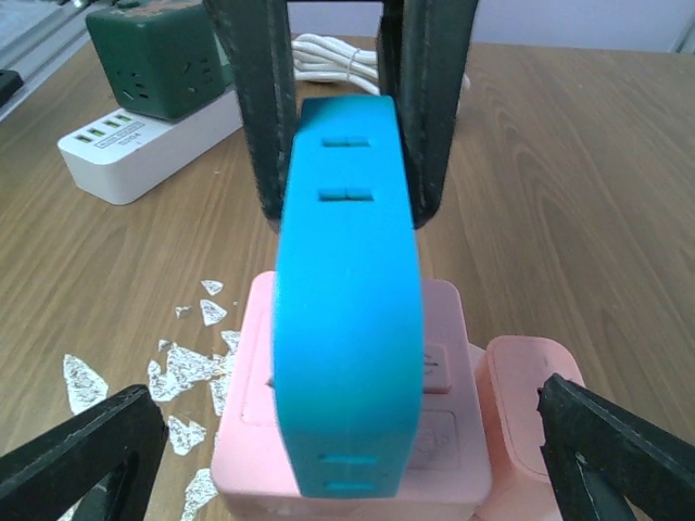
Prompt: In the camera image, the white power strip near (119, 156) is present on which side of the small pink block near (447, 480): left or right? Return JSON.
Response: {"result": "left"}

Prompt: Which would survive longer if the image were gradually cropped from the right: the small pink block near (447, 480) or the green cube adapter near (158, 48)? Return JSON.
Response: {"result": "the green cube adapter"}

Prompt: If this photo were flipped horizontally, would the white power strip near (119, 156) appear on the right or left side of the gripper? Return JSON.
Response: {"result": "right"}

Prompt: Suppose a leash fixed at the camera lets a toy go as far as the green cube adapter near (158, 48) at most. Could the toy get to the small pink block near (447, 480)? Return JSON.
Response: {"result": "yes"}

